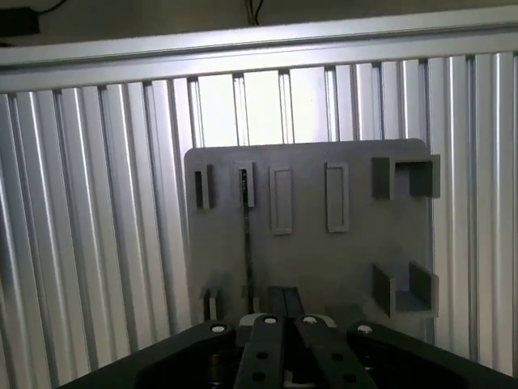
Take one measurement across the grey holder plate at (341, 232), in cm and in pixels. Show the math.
Physical size ≈ 21.5 cm
Edges: (189, 238), (430, 238)
Size in pixels = 430 - 189 = 241 px
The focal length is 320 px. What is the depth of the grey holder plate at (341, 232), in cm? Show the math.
Distance = focal length · physical size / size in pixels = 320 · 21.5 / 241 = 28.5 cm
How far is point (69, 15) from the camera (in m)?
1.14
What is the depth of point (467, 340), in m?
0.29
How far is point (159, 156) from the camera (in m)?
0.28
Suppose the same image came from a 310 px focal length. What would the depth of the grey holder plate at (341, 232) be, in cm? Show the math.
Distance = focal length · physical size / size in pixels = 310 · 21.5 / 241 = 27.7 cm
